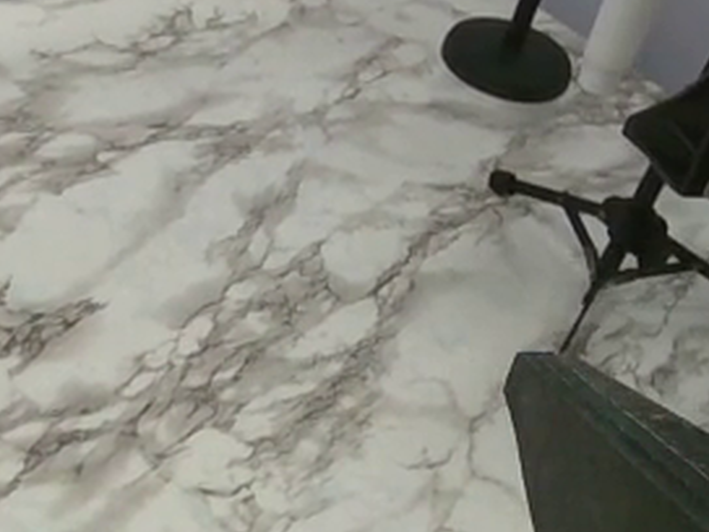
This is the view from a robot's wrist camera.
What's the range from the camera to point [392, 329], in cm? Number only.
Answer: 61.8
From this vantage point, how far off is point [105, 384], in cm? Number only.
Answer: 53.8
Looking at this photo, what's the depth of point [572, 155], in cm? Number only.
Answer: 80.1
